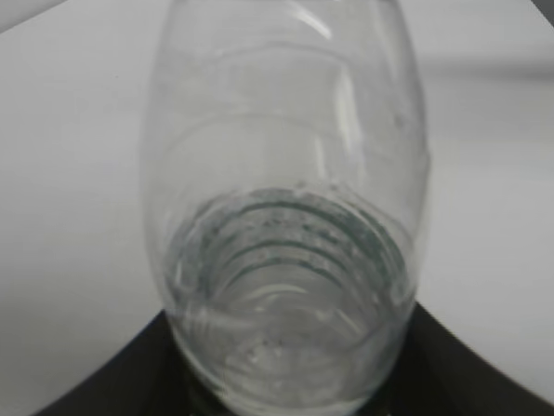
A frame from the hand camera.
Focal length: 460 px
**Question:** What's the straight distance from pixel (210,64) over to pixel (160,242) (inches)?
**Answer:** Just about 8 inches.

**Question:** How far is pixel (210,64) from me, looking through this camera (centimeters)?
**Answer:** Roughly 39 centimeters.

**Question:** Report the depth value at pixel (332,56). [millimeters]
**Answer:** Looks like 414 millimeters.

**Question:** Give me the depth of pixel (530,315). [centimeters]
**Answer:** It's roughly 19 centimeters from the lens.

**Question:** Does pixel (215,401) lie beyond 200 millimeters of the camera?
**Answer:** nope

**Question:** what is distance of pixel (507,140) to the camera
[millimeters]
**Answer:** About 292 millimeters from the camera.

